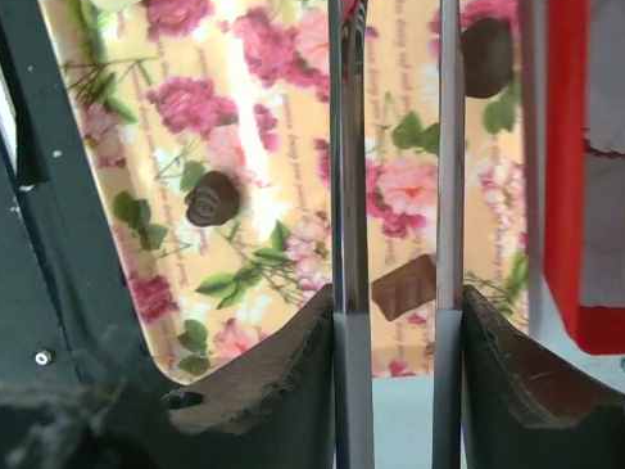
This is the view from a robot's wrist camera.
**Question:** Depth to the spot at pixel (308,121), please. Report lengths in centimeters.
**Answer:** 28 centimeters

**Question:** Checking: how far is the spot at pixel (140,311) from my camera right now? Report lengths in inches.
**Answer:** 13 inches

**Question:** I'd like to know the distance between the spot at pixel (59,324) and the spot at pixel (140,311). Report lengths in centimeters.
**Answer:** 6 centimeters

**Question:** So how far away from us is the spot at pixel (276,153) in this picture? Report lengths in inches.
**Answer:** 11 inches

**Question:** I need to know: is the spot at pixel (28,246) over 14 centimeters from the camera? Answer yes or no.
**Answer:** yes

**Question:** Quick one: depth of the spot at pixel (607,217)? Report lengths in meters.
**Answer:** 0.26 meters

